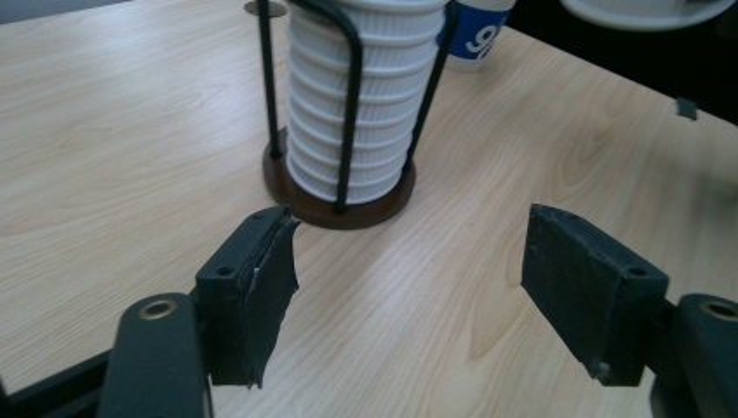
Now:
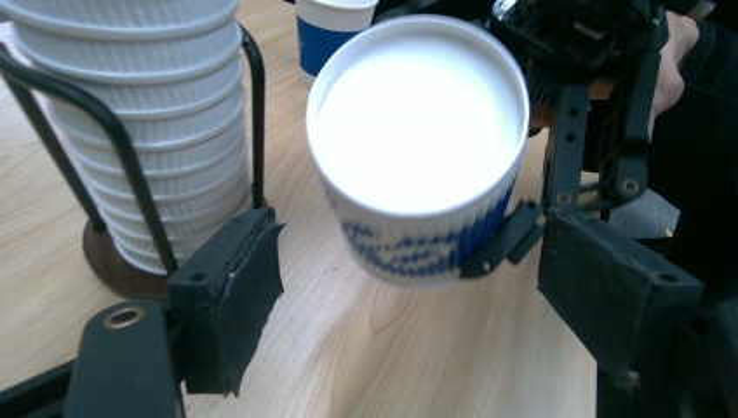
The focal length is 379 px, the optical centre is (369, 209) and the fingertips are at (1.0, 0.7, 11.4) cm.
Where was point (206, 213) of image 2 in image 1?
[378, 165]
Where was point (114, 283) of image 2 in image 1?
[286, 202]
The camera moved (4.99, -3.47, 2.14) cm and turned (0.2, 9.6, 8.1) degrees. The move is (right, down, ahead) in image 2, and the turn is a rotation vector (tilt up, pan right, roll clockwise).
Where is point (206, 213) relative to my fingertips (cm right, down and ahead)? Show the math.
Same point in image 1: (378, 165)
Lens distortion: small
Corrected for the turn = (378, 165) rotated by (-0.2, -9.6, -8.1) degrees = (308, 170)
Disparity in x = 308 - 206 = 102 px
Pixels from centre = 308 - 369 = -61 px
Depth = (focal length · move right - pixels from centre · move ahead) / disparity = (379 · 4.99 - (-61) · 2.14) / 102 = (1891.21 - (-130.54)) / 102 = 2021.75 / 102 = 19.8 cm
Right of the camera = (x - centre x) · depth / focal length = (206 - 369) · 19.8 / 379 = -8.5 cm
Down from the camera = (y - centre y) · depth / focal length = (213 - 209) · 19.8 / 379 = 0.2 cm
Offset = (right, down, depth) - fingertips = (-8.5, 0.2, 19.8) - (1.0, 0.7, 11.4) = (-9.5, -0.5, 8.4) cm
Between the fingers? no
